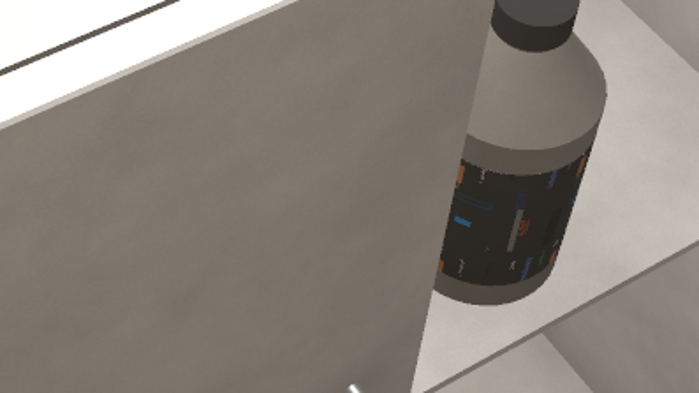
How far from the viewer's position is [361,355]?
524mm

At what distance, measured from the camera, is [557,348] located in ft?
3.200

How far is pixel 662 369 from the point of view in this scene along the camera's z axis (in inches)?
34.70

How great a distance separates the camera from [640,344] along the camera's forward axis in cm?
89.1

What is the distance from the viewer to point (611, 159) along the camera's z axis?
0.704 metres

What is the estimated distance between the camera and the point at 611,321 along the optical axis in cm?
90.6
